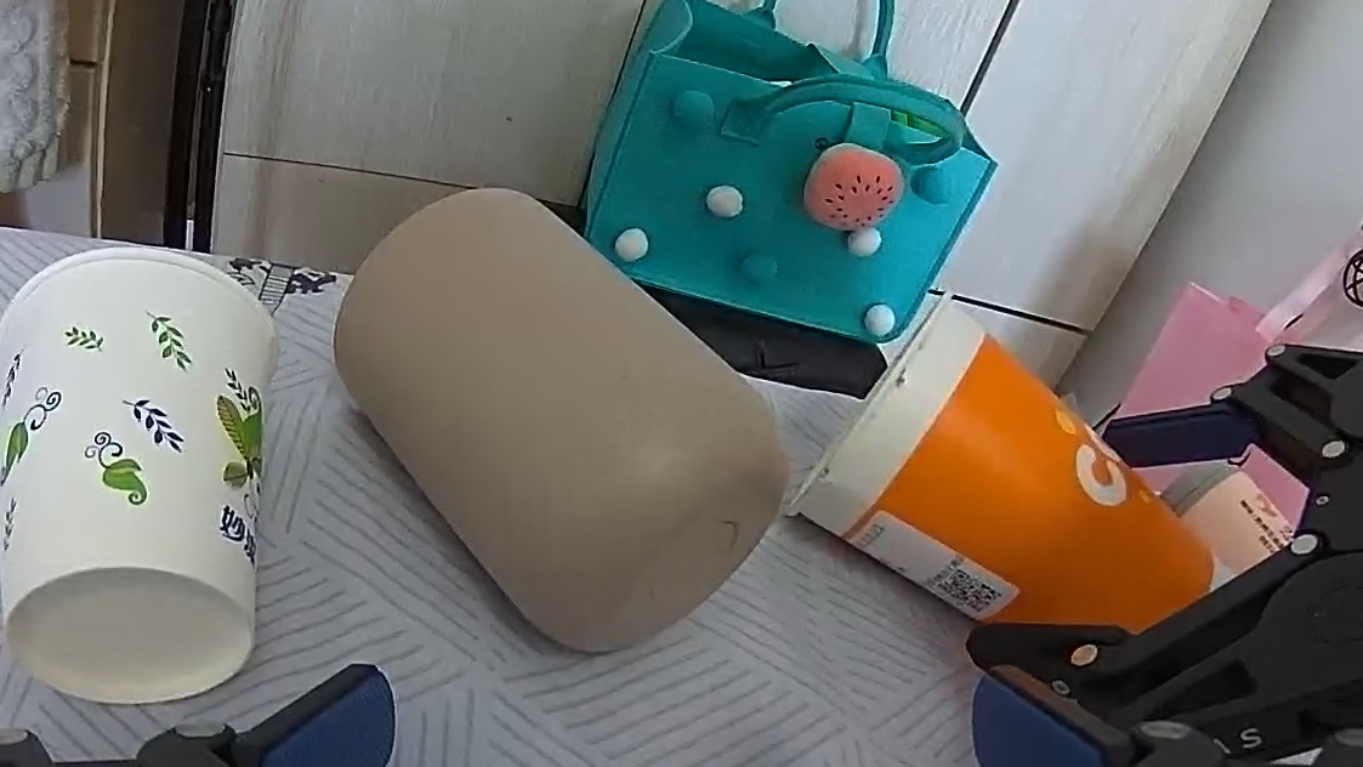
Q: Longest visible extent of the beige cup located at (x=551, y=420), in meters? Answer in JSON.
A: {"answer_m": 0.119}
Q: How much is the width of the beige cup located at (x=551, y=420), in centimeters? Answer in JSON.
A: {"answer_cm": 7.2}
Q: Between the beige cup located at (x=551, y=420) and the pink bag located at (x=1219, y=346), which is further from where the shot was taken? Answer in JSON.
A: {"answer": "pink bag"}
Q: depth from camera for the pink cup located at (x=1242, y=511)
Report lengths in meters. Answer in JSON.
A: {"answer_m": 0.297}
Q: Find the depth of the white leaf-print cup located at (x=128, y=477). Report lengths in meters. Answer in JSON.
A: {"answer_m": 0.142}
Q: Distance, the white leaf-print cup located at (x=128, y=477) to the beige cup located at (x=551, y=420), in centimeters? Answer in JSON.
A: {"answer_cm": 8.7}
